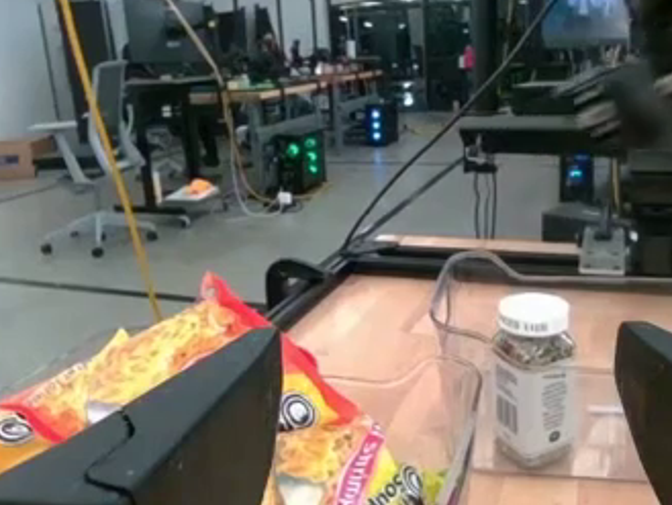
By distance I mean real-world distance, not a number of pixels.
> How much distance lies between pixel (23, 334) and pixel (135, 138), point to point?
151 centimetres
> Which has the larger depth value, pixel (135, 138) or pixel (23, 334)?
pixel (135, 138)
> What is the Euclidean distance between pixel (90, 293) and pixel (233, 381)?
330 centimetres
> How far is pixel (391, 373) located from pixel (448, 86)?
515 centimetres
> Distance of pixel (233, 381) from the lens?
9 centimetres
